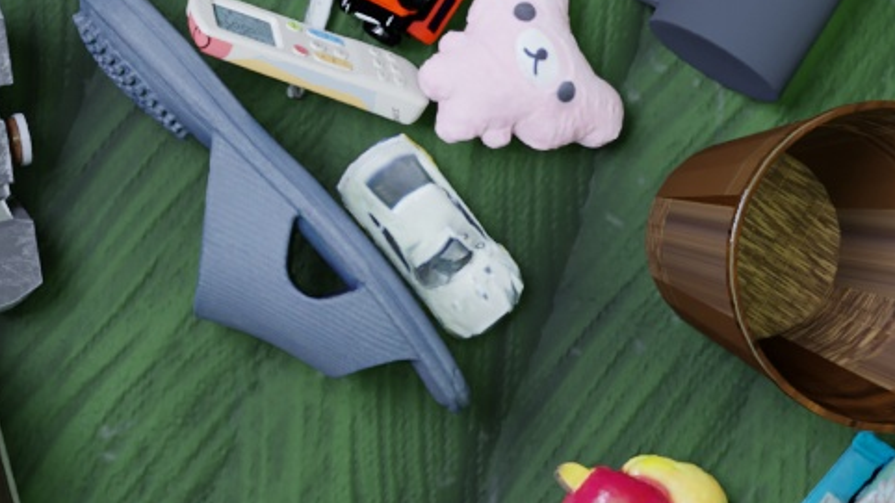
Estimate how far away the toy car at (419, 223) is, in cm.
81.3
